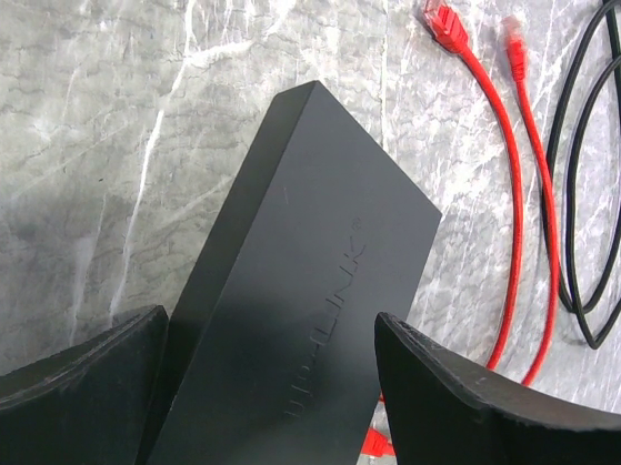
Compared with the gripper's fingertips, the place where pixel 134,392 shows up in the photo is lower.
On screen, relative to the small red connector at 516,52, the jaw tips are lower.
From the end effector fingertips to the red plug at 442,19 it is 20 cm.
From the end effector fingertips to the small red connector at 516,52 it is 28 cm.
